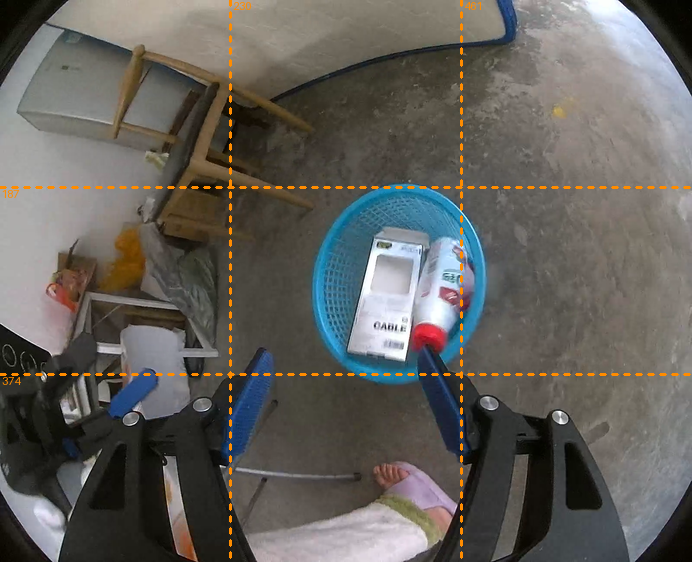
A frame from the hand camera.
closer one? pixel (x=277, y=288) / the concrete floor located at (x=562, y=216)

concrete floor located at (x=562, y=216)

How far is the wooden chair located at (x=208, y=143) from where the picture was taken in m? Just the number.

0.507

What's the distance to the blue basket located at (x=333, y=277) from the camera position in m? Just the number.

0.422

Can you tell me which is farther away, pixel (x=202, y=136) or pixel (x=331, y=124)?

pixel (x=331, y=124)

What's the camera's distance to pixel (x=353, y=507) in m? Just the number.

0.534

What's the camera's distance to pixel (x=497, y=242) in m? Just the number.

0.418

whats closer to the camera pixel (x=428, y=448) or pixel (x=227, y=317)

pixel (x=428, y=448)

